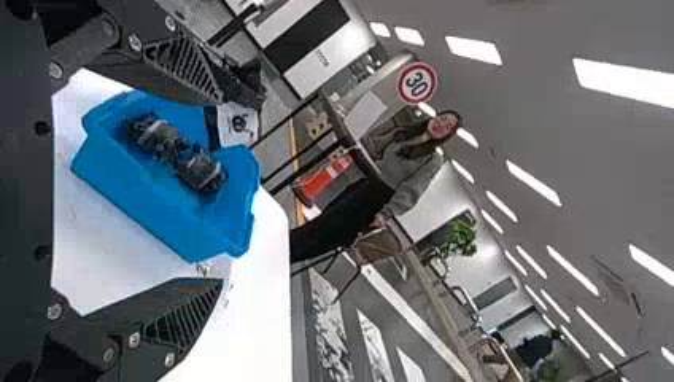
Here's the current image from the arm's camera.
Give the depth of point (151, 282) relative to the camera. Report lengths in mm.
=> 389 millimetres from the camera.
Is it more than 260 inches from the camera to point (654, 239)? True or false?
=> False.
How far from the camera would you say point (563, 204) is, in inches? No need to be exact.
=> 190 inches or so.
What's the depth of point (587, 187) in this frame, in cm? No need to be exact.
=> 394 centimetres.
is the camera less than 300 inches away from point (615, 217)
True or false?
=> True.
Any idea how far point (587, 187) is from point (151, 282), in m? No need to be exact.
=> They're about 4.68 metres apart.
